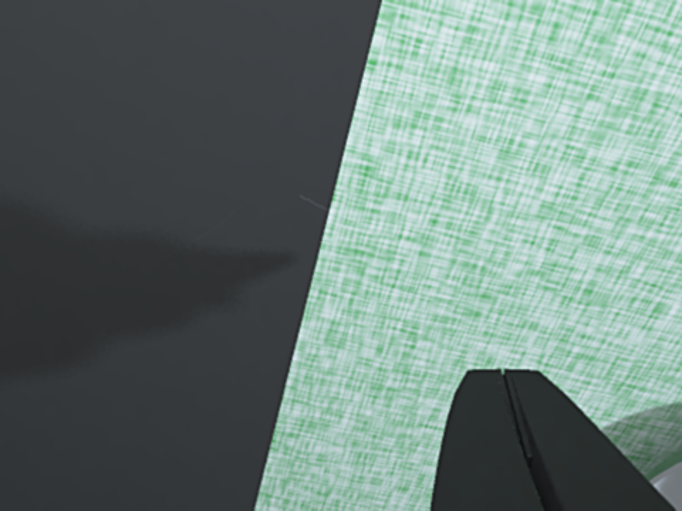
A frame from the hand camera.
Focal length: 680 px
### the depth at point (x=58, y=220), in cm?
25.4 cm.

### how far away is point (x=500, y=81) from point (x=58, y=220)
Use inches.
6.5 in.

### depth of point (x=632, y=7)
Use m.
0.197 m.

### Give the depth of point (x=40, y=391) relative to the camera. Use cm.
30.4 cm.

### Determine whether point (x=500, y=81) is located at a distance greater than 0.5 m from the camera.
Nope.

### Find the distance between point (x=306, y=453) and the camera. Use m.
0.314 m.

